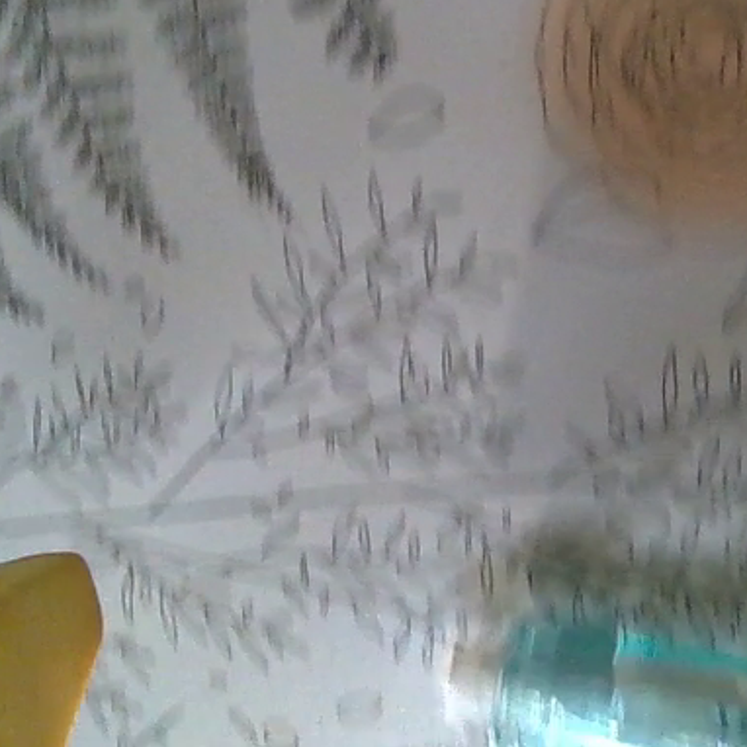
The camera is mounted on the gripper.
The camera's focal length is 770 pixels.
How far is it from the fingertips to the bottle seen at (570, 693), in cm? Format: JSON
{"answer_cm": 2.9}
